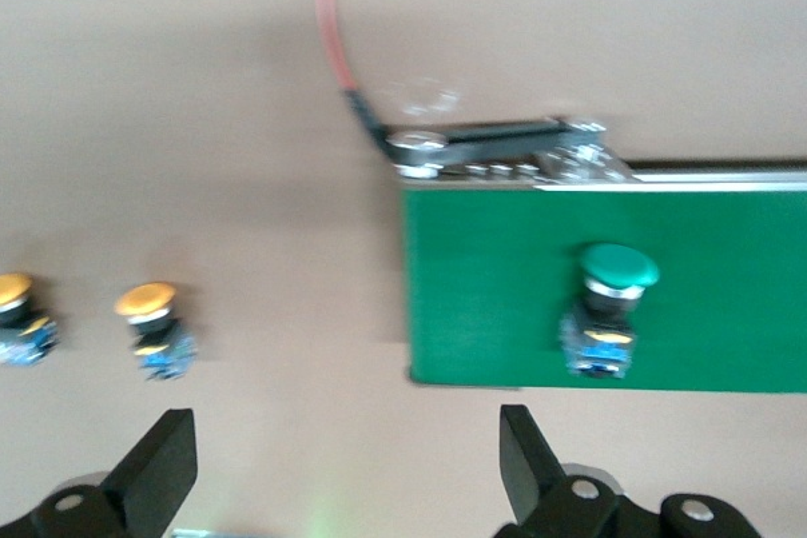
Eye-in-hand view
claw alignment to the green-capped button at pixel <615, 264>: Right 14.3 cm, up 2.7 cm
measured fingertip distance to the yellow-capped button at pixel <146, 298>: 31.4 cm
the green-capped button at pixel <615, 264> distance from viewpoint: 29.6 cm
